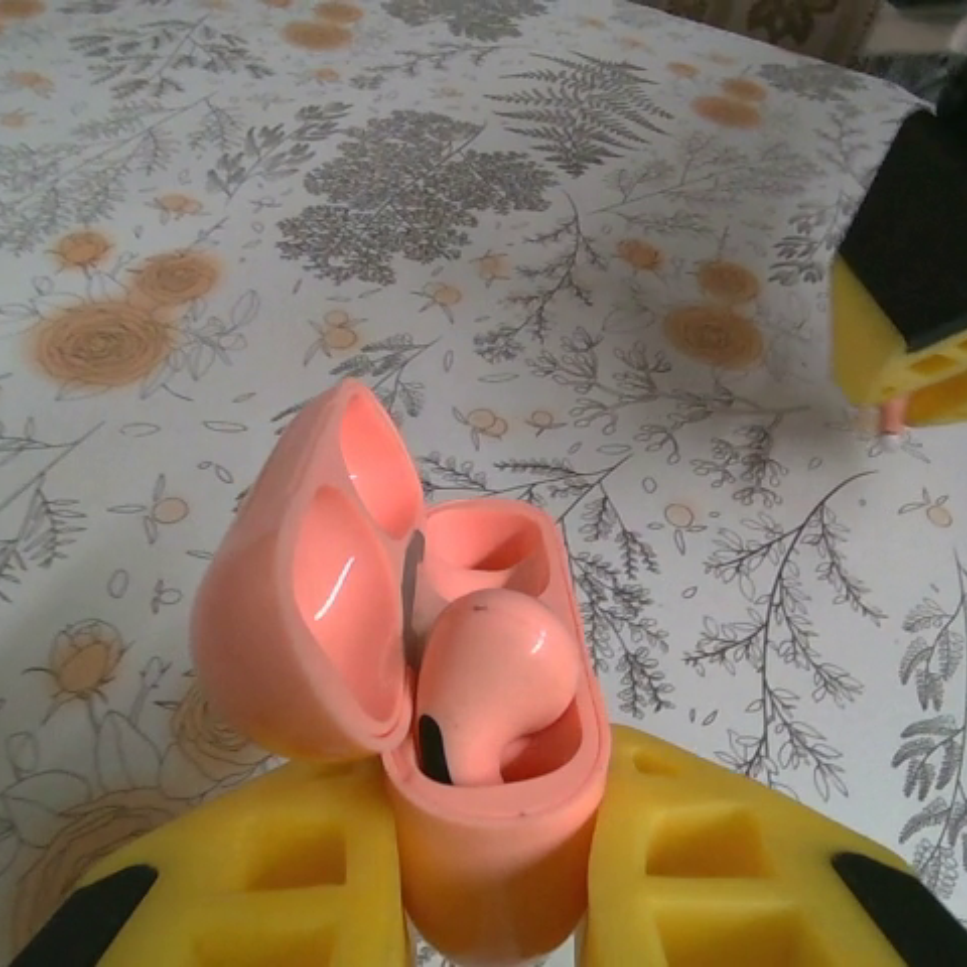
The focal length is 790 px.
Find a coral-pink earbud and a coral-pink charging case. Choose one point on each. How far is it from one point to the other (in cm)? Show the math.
Coral-pink earbud: pixel (500, 663), depth ≈ 6.8 cm
Coral-pink charging case: pixel (299, 609), depth ≈ 5.9 cm
Difference across the image ≈ 1.7 cm
Depth difference = 6.8 − 5.9 = 0.9 cm
Distance = √(difference across the image² + depth difference²) = √(1.7² + 0.9²) = 1.9 cm
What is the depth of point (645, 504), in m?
0.241
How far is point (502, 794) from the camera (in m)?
0.066
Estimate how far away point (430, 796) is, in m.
0.065
